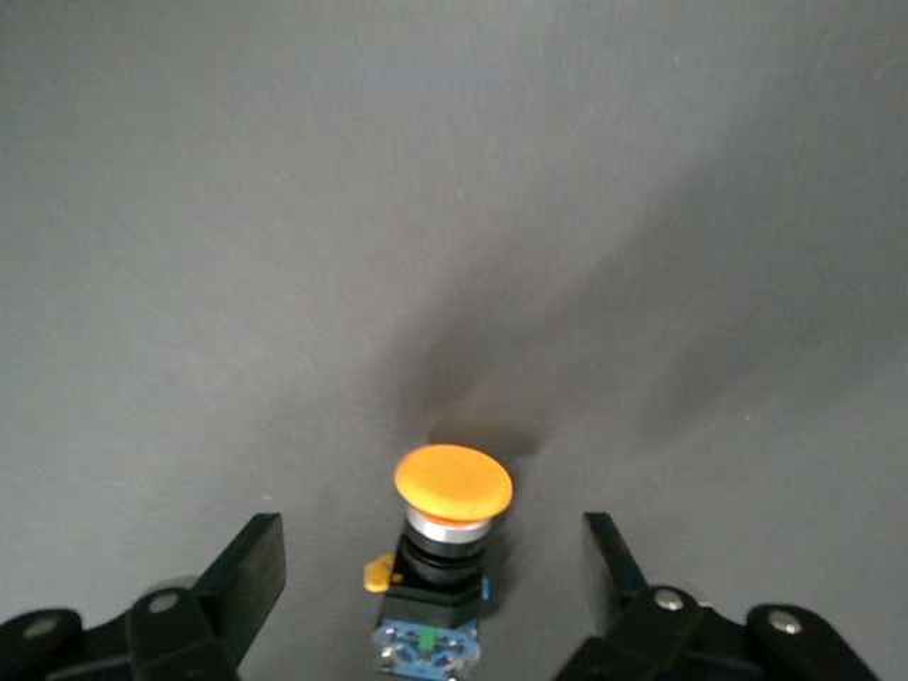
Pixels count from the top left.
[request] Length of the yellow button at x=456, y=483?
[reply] 3.8 cm
